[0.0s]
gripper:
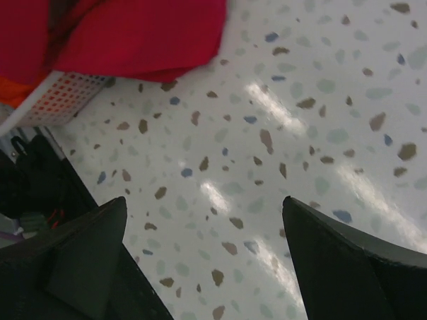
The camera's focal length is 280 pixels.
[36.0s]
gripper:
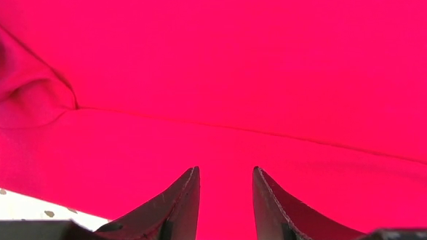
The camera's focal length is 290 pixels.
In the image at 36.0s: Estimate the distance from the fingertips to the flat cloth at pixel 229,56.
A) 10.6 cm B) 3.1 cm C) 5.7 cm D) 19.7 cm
A)
